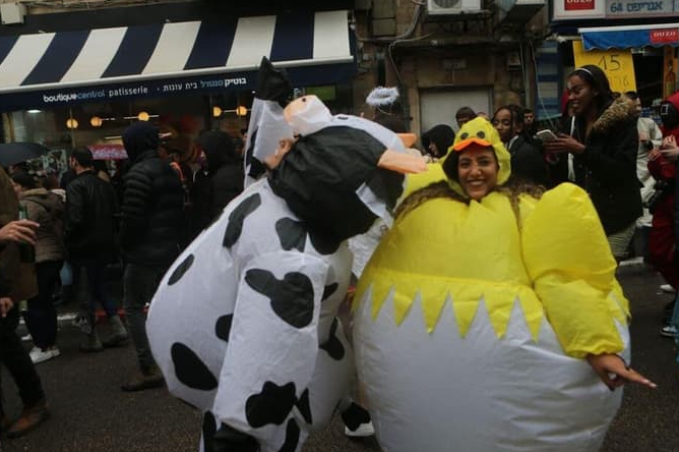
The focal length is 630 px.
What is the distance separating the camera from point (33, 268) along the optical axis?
4.25 m

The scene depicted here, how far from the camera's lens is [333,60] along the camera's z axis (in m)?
7.29

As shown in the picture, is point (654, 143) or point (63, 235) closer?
point (63, 235)

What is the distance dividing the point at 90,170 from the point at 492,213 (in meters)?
4.07

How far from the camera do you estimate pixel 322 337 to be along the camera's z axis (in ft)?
6.87

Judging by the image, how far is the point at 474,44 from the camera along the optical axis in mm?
9101

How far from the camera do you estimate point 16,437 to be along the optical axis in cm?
360

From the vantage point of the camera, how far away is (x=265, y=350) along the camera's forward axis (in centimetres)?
169

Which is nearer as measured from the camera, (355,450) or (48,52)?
(355,450)

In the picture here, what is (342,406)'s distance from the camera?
116 inches

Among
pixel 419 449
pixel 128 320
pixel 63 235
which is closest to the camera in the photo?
pixel 419 449

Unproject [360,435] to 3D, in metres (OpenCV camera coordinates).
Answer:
(0.11, 1.08, 3.26)

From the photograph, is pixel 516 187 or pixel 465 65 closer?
pixel 516 187

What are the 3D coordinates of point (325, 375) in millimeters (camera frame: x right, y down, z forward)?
(-46, 494, 2096)

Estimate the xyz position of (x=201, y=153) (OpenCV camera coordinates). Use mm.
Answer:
(-1229, -649, 5624)

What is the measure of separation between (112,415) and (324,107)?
2753mm

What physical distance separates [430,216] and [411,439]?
720mm

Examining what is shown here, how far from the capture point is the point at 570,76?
153 inches

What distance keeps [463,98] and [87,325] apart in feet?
20.9

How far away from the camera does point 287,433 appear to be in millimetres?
1836

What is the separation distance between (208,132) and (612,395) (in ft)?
12.7

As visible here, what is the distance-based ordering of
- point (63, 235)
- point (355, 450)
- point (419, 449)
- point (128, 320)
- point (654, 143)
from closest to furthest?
point (419, 449)
point (355, 450)
point (128, 320)
point (63, 235)
point (654, 143)

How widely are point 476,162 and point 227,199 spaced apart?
2.81 meters
